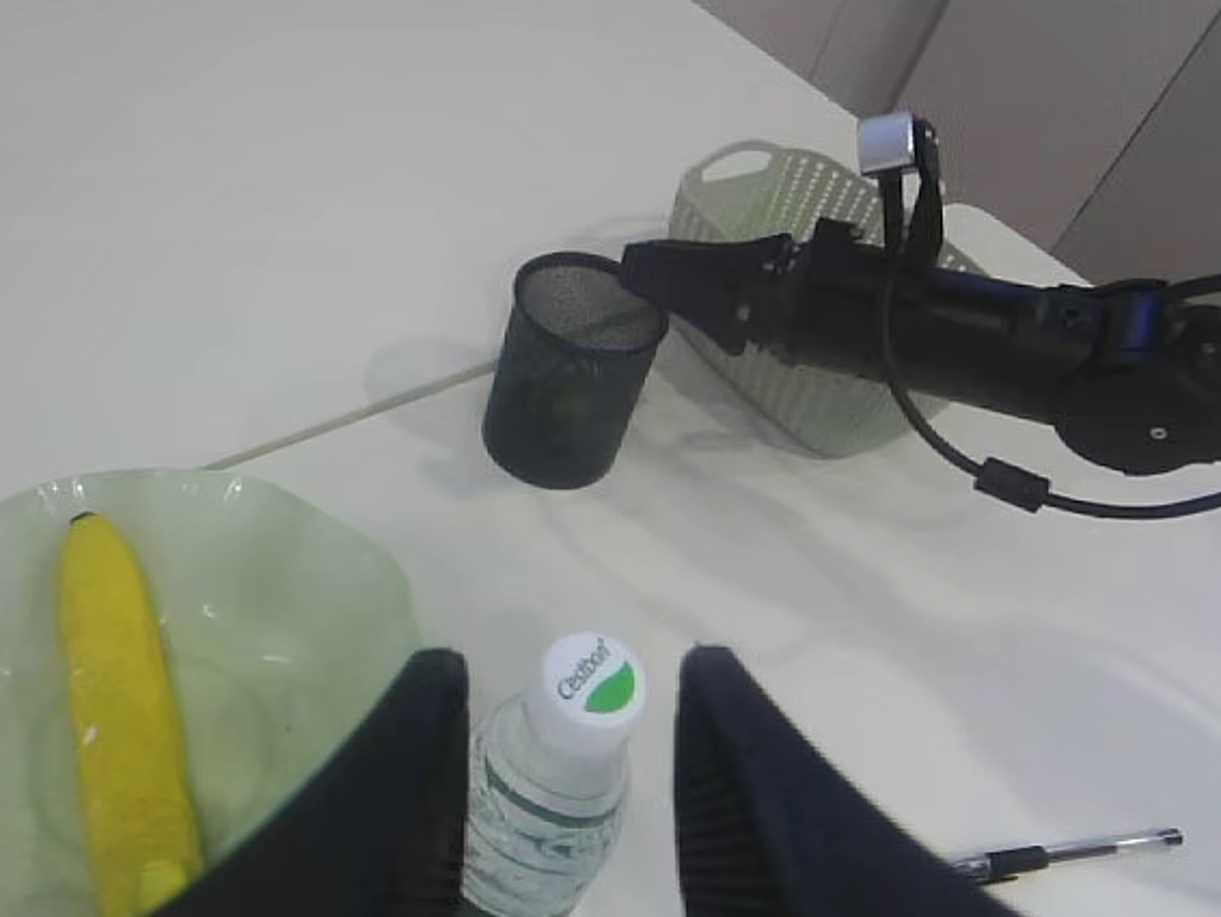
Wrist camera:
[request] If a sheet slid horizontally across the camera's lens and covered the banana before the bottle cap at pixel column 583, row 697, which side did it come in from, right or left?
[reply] left
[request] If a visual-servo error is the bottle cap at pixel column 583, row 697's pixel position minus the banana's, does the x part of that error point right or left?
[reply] right
